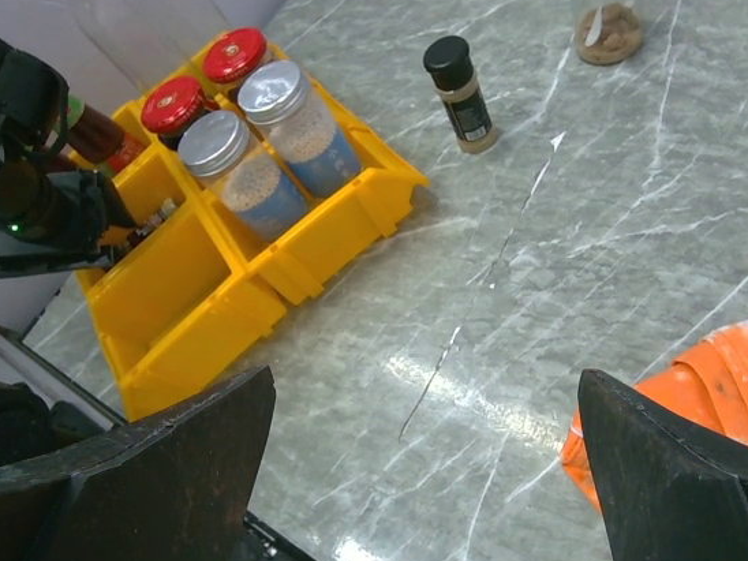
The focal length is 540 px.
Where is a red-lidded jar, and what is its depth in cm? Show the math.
Location: (178, 103)
Opposite edges: (153, 131), (199, 85)
Span in pixels = sqrt((199 - 153)^2 + (131 - 85)^2) = 65 px
Physical span: about 6.0 cm
Depth = focal length * physical span / span in pixels = 540 * 6.0 / 65 = 49.8 cm
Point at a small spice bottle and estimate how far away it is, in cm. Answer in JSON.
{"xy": [448, 64], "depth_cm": 44.3}
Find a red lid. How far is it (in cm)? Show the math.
Location: (235, 55)
Opposite edges: (210, 79), (259, 31)
Span in pixels = sqrt((259 - 210)^2 + (79 - 31)^2) = 69 px
Physical span: about 6.4 cm
Depth = focal length * physical span / span in pixels = 540 * 6.4 / 69 = 50.1 cm
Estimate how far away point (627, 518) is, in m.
0.109
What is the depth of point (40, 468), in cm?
7.8
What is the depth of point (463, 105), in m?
0.478
